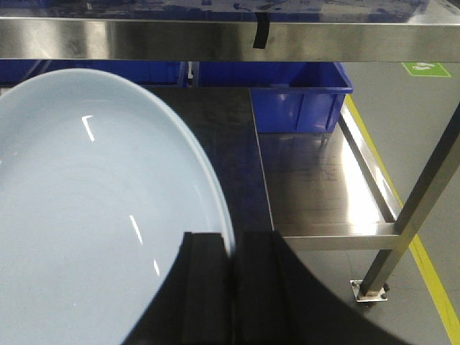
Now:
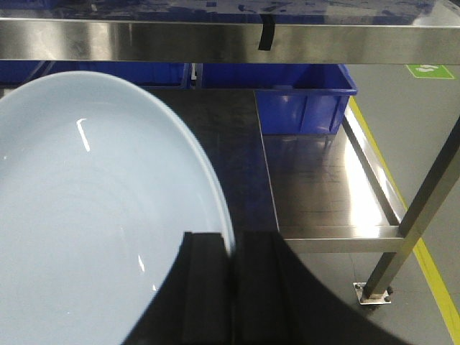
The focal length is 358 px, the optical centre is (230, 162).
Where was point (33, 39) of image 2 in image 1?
[28, 38]
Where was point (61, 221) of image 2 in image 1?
[54, 217]
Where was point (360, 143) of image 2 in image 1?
[356, 141]
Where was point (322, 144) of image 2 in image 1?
[318, 142]
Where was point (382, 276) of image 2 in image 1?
[378, 273]
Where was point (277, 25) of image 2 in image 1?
[271, 23]
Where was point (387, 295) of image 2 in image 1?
[383, 292]
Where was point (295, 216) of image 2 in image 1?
[292, 214]
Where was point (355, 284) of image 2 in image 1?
[352, 282]
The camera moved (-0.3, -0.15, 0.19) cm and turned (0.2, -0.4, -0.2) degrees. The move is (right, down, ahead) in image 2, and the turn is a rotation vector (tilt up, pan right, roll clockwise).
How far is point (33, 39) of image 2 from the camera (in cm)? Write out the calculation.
In image 1: (28, 38)
Lens distortion: small
Without the rotation = (28, 38) rotated by (-0.2, 0.4, 0.2) degrees = (32, 39)
Disparity in x = 32 − 33 = -1 px, too small to triangulate
Depth by eye ≈ 49.9 cm
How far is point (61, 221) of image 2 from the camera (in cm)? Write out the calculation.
In image 1: (54, 217)
Lens distortion: small
Without the rotation = (54, 217) rotated by (-0.2, 0.4, 0.2) degrees = (57, 217)
Disparity in x = 57 − 61 = -4 px, too small to triangulate
Depth by eye ≈ 17.2 cm
